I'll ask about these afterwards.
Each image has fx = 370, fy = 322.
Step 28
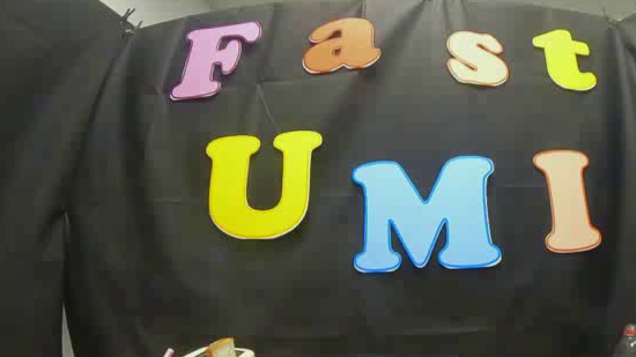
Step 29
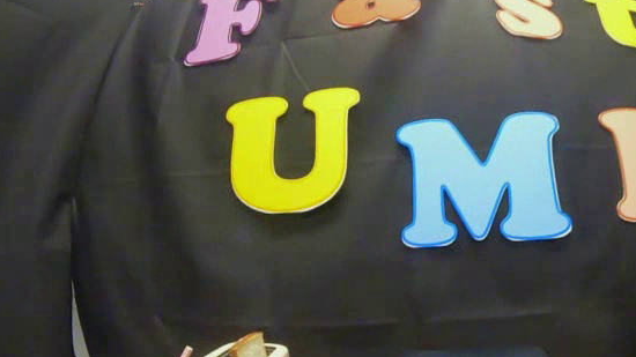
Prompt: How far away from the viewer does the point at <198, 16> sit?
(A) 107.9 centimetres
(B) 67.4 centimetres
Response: A

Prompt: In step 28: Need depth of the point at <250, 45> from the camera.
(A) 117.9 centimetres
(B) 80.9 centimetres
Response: A

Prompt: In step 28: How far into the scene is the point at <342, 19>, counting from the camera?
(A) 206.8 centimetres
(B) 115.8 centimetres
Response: B

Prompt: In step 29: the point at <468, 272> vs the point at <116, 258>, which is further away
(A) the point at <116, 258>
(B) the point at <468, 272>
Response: A

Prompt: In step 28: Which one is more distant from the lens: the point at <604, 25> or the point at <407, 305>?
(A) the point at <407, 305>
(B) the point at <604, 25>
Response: B

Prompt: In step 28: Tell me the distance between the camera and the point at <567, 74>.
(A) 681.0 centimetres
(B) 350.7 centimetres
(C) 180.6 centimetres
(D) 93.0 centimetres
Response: D

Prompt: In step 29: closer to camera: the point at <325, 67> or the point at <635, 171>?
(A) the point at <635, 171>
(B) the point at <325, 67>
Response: A

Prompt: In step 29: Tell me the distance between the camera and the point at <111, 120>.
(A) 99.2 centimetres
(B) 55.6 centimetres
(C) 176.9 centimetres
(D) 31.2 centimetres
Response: A

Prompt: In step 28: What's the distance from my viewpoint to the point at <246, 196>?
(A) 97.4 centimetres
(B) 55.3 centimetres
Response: A

